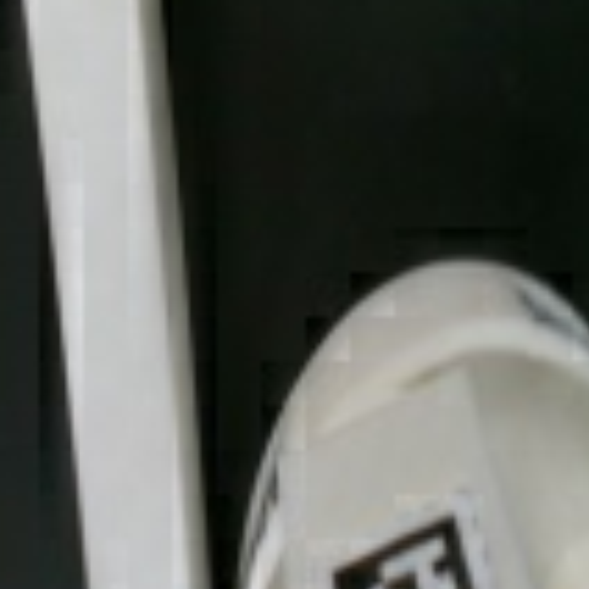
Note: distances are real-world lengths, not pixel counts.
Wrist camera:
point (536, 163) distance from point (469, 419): 6 centimetres
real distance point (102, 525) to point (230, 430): 4 centimetres
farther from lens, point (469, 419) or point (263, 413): point (263, 413)
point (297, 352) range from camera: 20 centimetres
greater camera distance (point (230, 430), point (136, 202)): point (230, 430)
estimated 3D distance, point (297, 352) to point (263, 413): 1 centimetre
